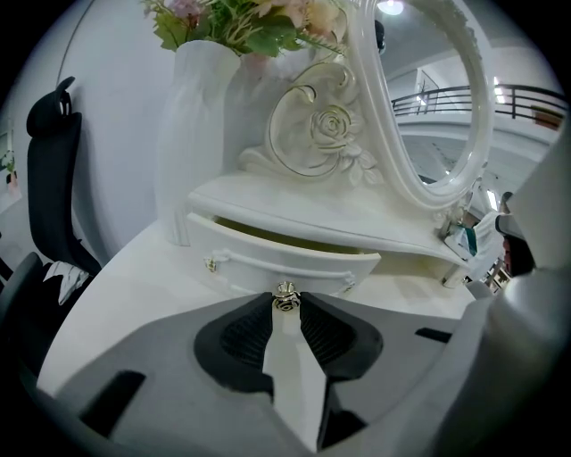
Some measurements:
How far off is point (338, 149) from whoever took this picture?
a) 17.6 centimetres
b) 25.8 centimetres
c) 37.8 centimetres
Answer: a)
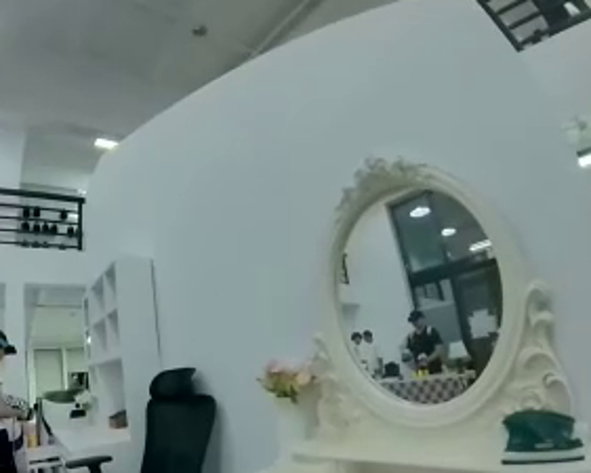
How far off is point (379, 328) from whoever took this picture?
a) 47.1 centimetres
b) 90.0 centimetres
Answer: b)
